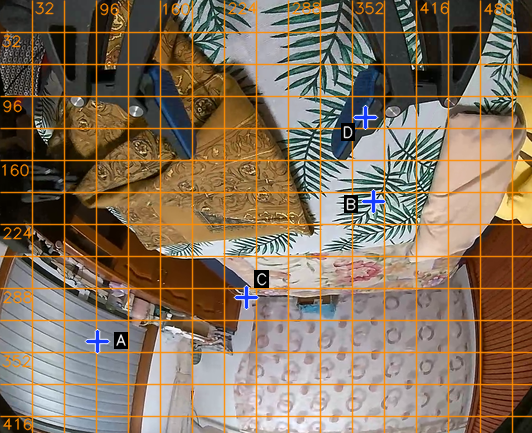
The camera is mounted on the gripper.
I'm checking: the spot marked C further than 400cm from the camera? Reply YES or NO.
NO

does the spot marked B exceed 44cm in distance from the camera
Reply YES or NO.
NO

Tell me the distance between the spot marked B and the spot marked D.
21cm

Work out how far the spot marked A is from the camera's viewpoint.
119cm

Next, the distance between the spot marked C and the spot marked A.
164cm

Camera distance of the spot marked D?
8cm

